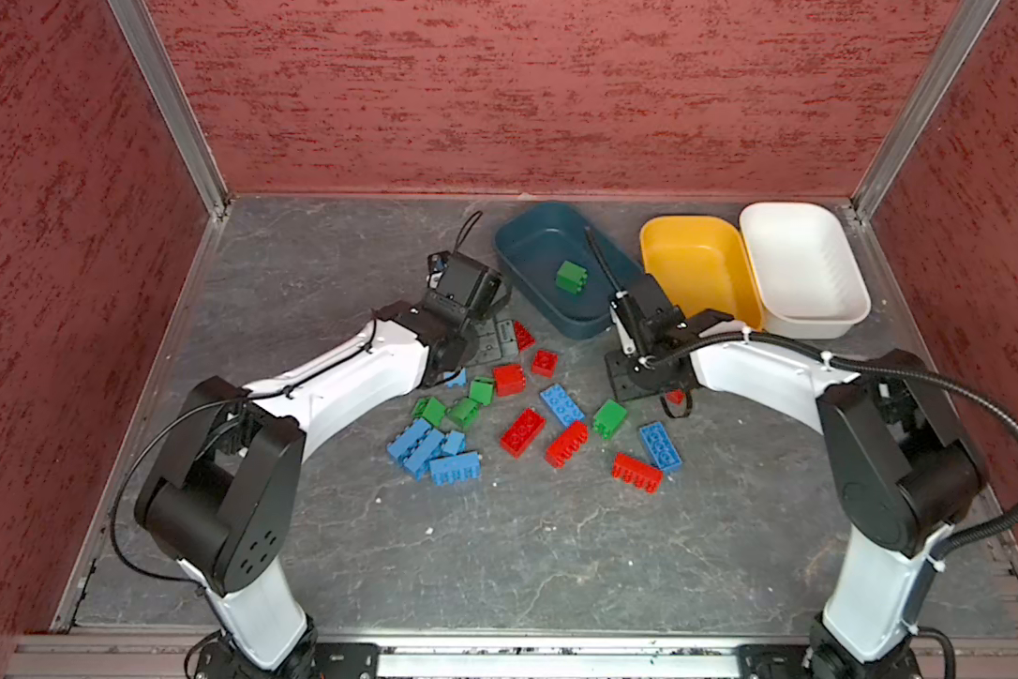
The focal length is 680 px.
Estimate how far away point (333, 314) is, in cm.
108.7
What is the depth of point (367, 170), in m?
1.230
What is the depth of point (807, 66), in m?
1.053
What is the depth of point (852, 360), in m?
0.545
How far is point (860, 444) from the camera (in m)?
0.498
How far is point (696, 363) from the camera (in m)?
0.687
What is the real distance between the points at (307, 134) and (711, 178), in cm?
72.0
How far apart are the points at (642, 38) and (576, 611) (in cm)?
78.3
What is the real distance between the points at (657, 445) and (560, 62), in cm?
58.1
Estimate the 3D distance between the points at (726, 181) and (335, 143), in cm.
70.7
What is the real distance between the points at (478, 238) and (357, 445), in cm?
40.9
